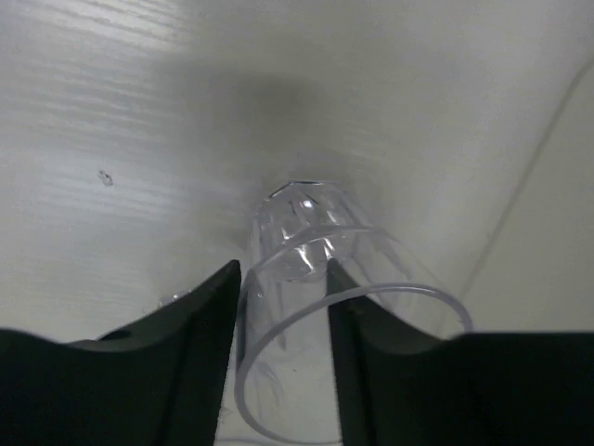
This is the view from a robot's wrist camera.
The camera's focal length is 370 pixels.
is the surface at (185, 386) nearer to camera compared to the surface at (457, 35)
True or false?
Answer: True
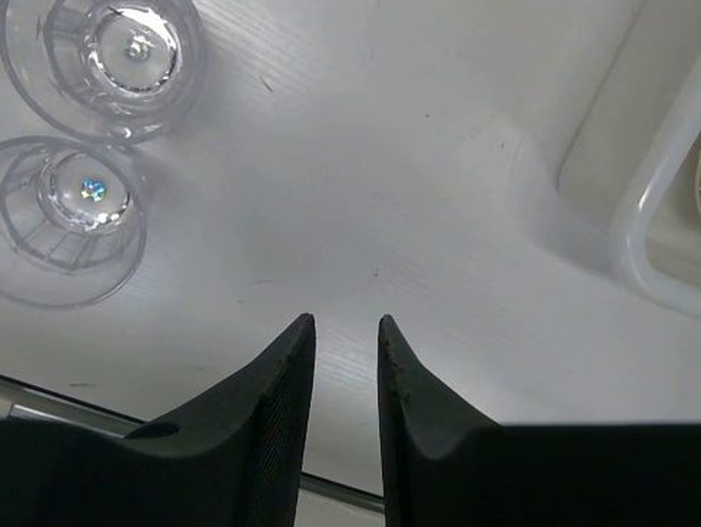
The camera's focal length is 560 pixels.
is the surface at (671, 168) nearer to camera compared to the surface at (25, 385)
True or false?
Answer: True
